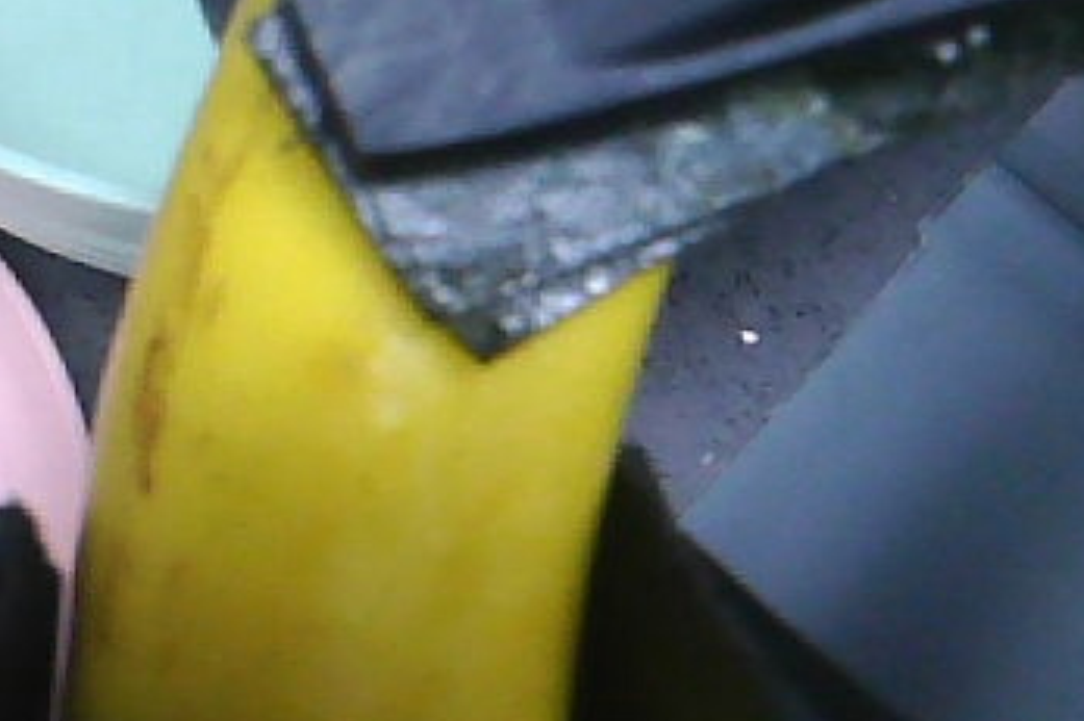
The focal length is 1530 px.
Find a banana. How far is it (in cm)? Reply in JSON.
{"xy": [342, 522], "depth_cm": 10.0}
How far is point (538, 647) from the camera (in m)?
0.108
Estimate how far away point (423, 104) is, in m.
0.098
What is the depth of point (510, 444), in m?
0.103
